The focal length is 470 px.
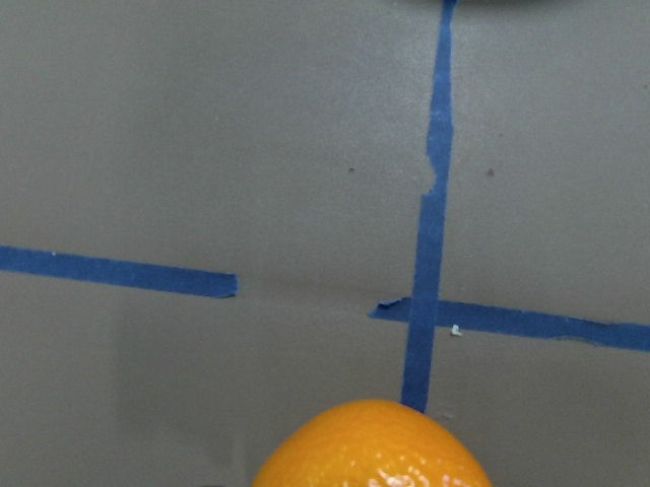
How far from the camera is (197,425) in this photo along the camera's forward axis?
174 mm

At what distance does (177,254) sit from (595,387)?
0.541ft

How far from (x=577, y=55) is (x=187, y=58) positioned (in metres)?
0.16

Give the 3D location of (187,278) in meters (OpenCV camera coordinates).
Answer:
(-0.054, 0.014, 0.183)

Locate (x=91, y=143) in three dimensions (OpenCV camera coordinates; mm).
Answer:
(-96, -40, 192)

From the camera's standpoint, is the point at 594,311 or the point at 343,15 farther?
the point at 343,15

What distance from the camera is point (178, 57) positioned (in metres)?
0.20

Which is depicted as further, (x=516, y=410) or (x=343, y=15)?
(x=343, y=15)

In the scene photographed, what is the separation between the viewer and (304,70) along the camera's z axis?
0.636ft

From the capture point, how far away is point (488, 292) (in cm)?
17.8

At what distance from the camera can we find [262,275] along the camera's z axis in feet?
0.60

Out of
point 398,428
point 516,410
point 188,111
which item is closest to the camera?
point 398,428

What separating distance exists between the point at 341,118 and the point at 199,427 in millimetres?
132

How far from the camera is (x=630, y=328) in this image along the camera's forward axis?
0.17 meters

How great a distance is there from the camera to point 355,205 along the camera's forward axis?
0.606 feet

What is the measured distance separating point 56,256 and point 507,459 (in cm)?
18.8

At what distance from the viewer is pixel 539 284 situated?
0.583 ft

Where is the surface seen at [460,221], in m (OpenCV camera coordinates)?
(0.052, -0.008, 0.182)

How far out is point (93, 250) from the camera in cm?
18.6

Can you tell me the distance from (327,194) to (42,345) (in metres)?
0.12

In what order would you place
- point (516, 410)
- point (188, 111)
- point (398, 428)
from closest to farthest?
point (398, 428), point (516, 410), point (188, 111)

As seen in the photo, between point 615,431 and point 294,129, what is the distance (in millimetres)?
166

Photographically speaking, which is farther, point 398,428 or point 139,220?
point 139,220
